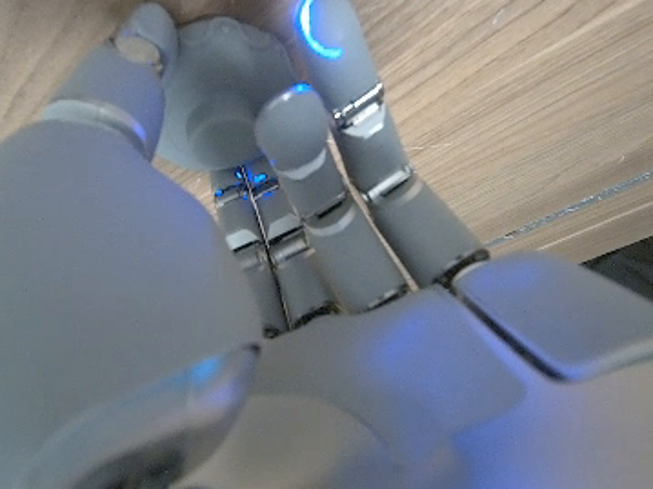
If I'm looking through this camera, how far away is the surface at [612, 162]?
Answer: It's 29.6 cm away.
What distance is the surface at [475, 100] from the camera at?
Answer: Roughly 19.6 cm from the viewpoint.
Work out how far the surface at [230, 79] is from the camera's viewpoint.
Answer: Looks like 12.5 cm.
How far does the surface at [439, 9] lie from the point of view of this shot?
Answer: 14.7 cm, roughly.
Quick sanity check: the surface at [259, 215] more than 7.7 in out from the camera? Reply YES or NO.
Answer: NO
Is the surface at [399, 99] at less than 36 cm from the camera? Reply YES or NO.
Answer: YES
